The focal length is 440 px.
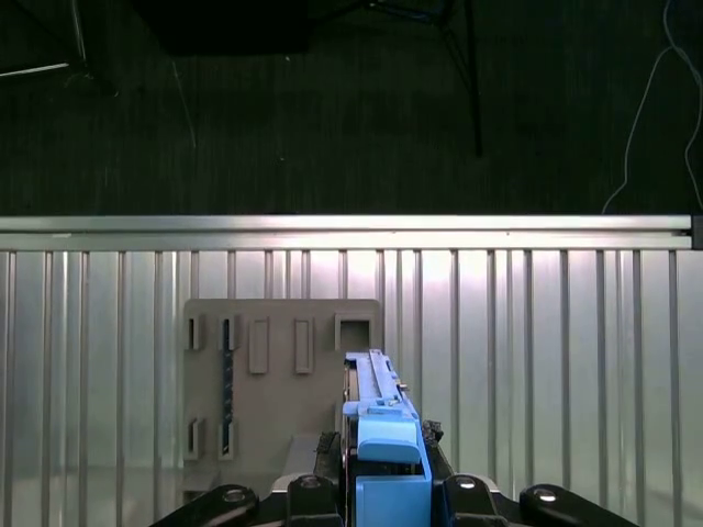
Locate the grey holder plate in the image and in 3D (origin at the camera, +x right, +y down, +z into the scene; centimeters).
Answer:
(276,374), at (-7.8, 11.0, 44.9)

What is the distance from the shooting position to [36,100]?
4.194 ft

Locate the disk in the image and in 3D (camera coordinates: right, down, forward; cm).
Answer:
(379, 412), at (0.9, 4.8, 14.4)

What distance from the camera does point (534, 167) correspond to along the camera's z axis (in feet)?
4.196

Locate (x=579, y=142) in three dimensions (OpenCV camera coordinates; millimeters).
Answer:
(679, -377, 1285)

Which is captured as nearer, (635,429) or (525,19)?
(635,429)

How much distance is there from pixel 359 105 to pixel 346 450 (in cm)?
126.3

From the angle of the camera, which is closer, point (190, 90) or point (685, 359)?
point (685, 359)

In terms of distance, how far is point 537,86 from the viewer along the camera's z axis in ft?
4.209

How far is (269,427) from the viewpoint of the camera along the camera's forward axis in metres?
0.449

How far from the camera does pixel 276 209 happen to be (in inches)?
50.19

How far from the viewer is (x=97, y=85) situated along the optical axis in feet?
4.085

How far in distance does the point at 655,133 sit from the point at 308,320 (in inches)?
53.71

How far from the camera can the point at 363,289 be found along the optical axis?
18.26 inches

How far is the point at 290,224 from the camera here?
1.516 feet

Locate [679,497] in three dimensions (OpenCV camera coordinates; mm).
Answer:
(352, 247, 463)

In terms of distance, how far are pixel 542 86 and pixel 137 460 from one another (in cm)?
136.8

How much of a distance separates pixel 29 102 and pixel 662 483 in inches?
66.64
